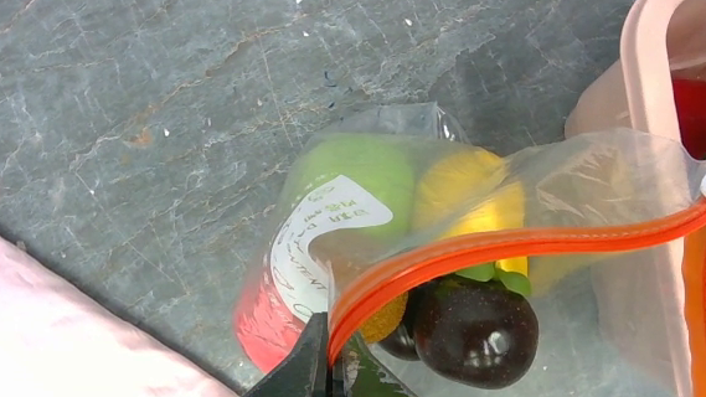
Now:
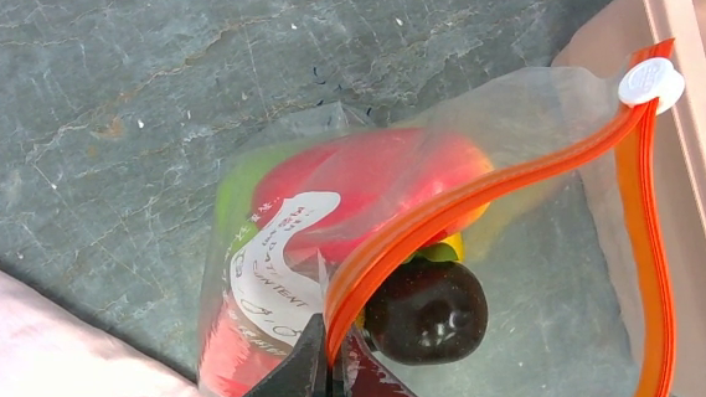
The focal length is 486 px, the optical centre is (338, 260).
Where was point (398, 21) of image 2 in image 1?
[408, 22]
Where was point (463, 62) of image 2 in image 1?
[475, 57]
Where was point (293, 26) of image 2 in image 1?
[305, 34]
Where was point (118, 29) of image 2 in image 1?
[147, 47]
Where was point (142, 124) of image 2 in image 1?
[167, 133]
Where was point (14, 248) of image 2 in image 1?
[58, 248]
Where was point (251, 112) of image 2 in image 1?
[266, 117]
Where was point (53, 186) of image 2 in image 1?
[91, 192]
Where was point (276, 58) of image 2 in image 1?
[289, 65]
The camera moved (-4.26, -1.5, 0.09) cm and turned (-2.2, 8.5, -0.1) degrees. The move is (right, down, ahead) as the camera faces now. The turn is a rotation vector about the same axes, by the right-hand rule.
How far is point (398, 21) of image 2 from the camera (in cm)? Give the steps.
Same point in image 1: (408, 22)
Lens distortion: small
Without the rotation = (408, 22) rotated by (2.2, -8.5, 0.1) degrees = (337, 1)
Disparity in x = 337 - 398 = -61 px
Pixels from centre = 337 - 338 = -1 px
Depth = (focal length × move right - pixels from centre × move ahead) / disparity = (486 × (-4.26) - (-1) × 0.09) / (-61) = (-2070.36 - (-0.09)) / (-61) = -2070.27 / (-61) = 33.9 cm
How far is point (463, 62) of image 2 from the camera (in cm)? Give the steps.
Same point in image 1: (475, 57)
Lens distortion: small
Without the rotation = (475, 57) rotated by (2.2, -8.5, 0.1) degrees = (402, 41)
Disparity in x = 402 - 463 = -61 px
Pixels from centre = 402 - 338 = 64 px
Depth = (focal length × move right - pixels from centre × move ahead) / disparity = (486 × (-4.26) - 64 × 0.09) / (-61) = (-2070.36 - 5.76) / (-61) = -2076.12 / (-61) = 34.0 cm
